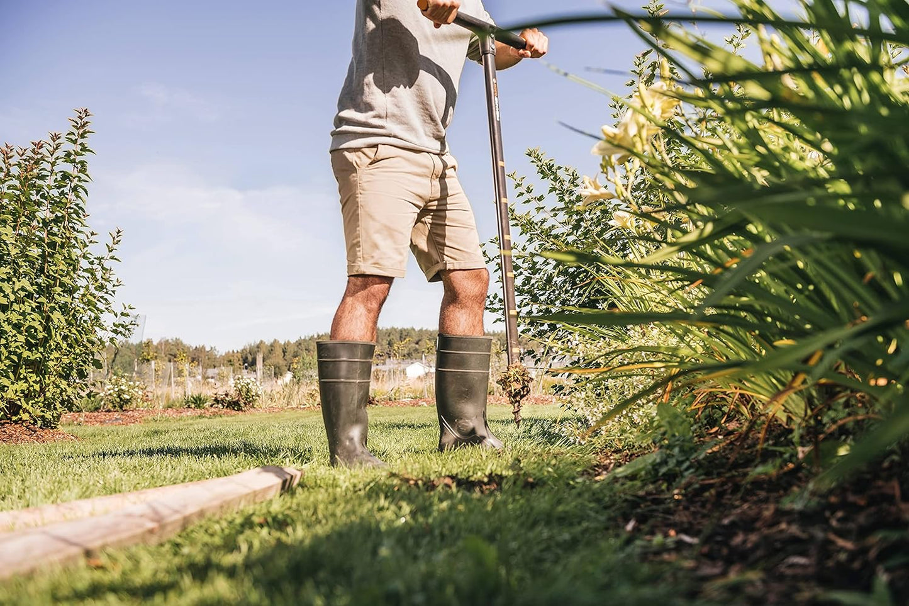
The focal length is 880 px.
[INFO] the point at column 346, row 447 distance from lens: 238 cm
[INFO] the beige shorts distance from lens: 256 cm
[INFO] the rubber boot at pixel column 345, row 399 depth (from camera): 242 cm
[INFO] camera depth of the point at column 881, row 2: 145 cm
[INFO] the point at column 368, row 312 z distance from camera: 250 cm
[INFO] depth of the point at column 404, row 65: 263 cm
